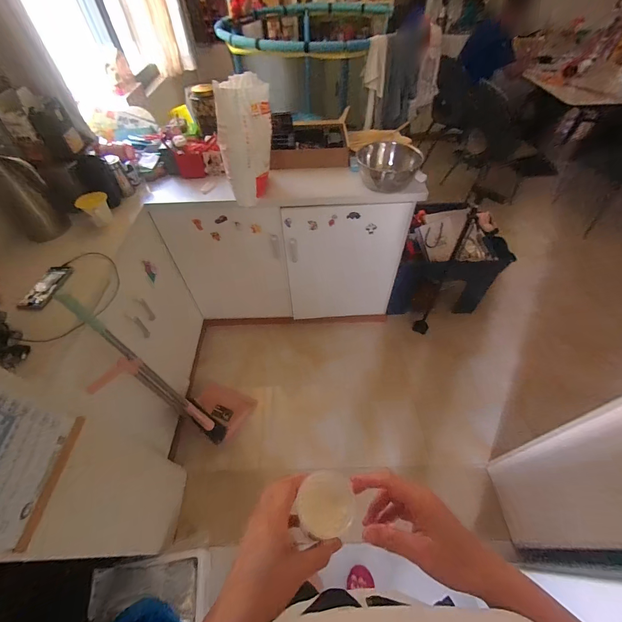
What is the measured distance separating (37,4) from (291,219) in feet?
4.960

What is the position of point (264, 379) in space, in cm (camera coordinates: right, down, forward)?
(-27.9, 41.1, 178.9)

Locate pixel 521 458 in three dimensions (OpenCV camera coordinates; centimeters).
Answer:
(80.5, 56.5, 113.2)

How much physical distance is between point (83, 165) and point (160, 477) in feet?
3.881

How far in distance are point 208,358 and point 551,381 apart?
1.854 m

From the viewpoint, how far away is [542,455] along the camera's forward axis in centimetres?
105.1

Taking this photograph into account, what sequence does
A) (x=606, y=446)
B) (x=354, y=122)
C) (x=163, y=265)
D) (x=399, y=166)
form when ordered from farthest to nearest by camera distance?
(x=354, y=122) > (x=163, y=265) > (x=399, y=166) > (x=606, y=446)

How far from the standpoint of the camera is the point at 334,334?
180.5 cm

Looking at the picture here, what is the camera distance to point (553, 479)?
40.62 inches

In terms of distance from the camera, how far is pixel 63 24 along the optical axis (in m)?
1.401

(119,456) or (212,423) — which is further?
(212,423)

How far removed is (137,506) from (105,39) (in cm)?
222.3

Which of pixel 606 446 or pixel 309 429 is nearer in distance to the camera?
pixel 606 446

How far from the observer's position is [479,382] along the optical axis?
69.51 inches

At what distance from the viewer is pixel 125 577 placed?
3.270 feet

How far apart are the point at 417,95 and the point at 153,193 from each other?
65.68 inches

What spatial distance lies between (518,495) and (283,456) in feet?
3.203

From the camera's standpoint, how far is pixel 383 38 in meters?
1.418

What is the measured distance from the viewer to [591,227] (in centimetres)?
212.8

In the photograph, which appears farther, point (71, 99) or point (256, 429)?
point (256, 429)

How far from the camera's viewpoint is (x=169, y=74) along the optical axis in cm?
202.4

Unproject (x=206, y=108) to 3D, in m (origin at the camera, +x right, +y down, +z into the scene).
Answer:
(-0.434, -0.838, 1.227)

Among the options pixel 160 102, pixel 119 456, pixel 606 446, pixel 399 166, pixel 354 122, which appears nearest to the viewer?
pixel 606 446
